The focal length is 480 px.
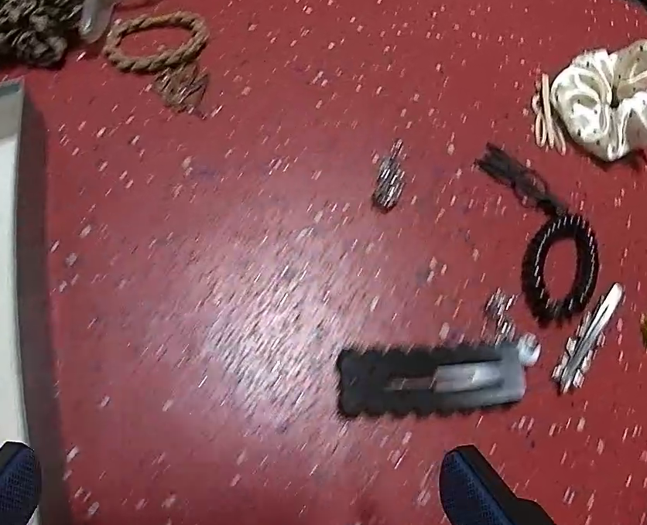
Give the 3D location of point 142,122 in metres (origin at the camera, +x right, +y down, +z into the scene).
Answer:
(-0.089, -0.073, 0.222)

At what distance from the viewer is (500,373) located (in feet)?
0.62

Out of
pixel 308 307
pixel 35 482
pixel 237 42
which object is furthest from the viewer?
pixel 237 42

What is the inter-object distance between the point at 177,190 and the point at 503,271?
0.514ft

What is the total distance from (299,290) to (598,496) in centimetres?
17.7

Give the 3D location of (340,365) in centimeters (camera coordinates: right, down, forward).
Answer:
(0.7, 3.9, 18.2)

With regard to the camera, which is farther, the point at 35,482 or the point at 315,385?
the point at 315,385

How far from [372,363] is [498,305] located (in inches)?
2.71

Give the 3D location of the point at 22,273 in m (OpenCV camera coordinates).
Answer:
(-0.114, 0.002, 0.157)

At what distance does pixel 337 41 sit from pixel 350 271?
148 millimetres

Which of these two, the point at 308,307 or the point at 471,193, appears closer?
the point at 308,307

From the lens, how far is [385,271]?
0.684ft

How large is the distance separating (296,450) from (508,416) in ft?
0.31

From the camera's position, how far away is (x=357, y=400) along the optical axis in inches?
7.02

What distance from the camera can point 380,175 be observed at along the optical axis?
22.6 cm

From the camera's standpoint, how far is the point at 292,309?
7.68 inches

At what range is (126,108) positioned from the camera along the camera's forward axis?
0.737 ft

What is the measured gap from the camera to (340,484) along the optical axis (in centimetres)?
17.1

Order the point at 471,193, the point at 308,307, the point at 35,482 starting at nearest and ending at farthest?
the point at 35,482, the point at 308,307, the point at 471,193

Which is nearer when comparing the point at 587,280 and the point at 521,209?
the point at 587,280

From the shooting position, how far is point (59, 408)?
163 millimetres

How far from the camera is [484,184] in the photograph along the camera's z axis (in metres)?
0.24

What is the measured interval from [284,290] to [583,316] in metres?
0.15
